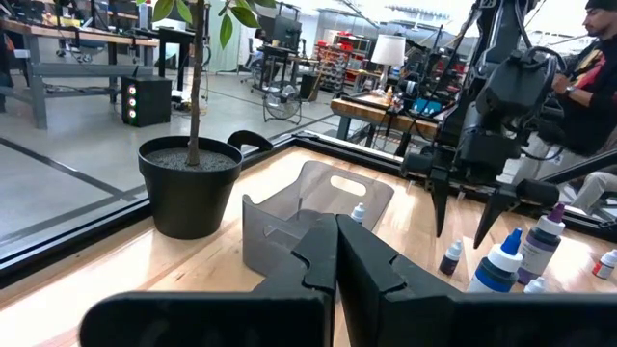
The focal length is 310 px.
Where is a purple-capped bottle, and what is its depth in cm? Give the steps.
Pixel: (543, 240)
Endpoints: (519, 282), (562, 204)
Size in the image = sqrt((562 - 519)^2 + (282 - 204)^2) = 89 px
True size: about 12.3 cm
Distance from the camera = focal length * true size / size in the image = 310 * 12.3 / 89 = 42.8 cm
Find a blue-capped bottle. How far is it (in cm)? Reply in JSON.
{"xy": [496, 276], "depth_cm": 30.5}
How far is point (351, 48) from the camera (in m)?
4.433
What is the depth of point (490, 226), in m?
0.405
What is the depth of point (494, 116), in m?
0.388
